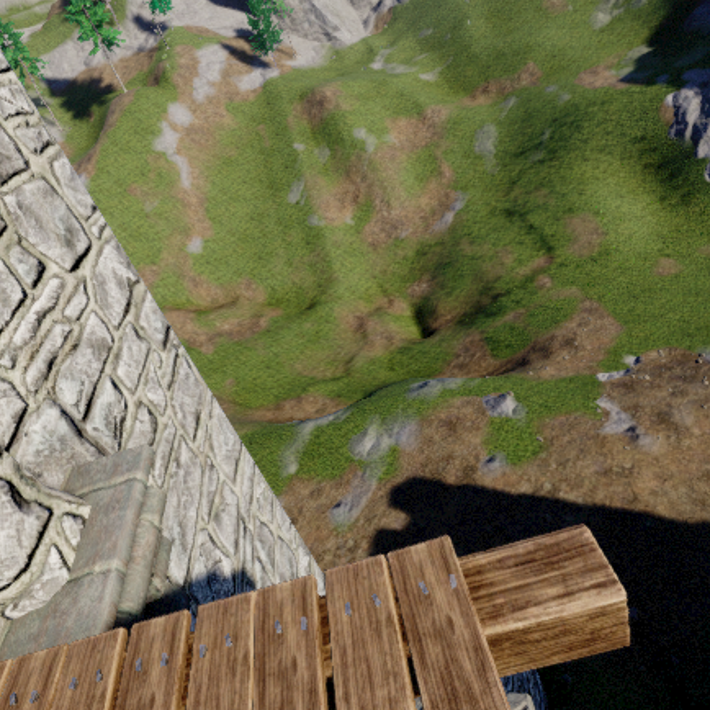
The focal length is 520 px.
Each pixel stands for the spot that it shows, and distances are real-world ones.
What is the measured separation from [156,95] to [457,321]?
4332cm

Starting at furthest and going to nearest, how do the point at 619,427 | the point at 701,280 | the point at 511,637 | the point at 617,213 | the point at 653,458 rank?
1. the point at 617,213
2. the point at 701,280
3. the point at 619,427
4. the point at 653,458
5. the point at 511,637

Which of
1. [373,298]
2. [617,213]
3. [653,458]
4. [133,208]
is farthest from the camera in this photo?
[133,208]

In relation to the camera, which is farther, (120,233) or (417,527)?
(120,233)

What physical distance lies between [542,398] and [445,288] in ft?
56.4

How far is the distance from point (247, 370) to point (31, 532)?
36.3 metres

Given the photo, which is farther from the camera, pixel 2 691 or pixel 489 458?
pixel 489 458

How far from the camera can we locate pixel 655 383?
25999 millimetres

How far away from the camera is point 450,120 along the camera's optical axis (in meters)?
51.0

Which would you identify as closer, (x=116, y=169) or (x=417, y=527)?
(x=417, y=527)

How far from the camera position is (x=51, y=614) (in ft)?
8.08

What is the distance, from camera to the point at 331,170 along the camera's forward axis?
169 ft

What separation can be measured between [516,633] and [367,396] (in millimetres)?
31581

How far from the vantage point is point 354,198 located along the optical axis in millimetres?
50118

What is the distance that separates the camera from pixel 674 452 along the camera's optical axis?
22216 mm

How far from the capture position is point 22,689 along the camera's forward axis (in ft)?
7.25

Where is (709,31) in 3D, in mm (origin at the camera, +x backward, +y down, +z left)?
(-41324, -25865, -28025)

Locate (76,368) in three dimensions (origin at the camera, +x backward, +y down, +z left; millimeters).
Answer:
(-3542, 87, 1959)

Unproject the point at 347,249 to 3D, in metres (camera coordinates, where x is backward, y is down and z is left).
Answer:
(-47.37, -9.89, 0.79)

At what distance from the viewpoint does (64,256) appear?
3.75m

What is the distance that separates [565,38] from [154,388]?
6062 centimetres

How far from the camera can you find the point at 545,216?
40636 mm

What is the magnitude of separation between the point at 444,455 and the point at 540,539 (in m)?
23.5
